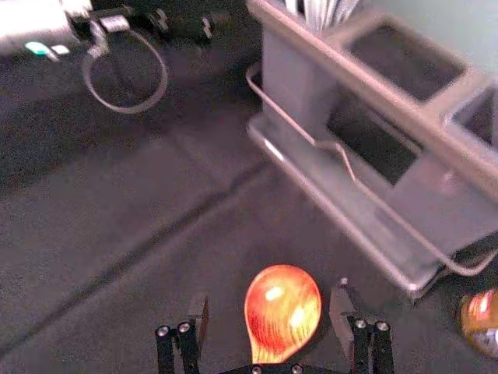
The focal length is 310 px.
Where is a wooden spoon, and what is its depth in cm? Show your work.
Pixel: (282, 309)
Edges: (244, 314), (320, 314)
Span in pixels = 320 - 244 = 76 px
Actual span ~ 6.1 cm
Depth = focal length * actual span / span in pixels = 310 * 6.1 / 76 = 24.9 cm
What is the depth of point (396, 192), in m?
0.23
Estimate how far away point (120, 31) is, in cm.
30.1
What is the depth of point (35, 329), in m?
0.27
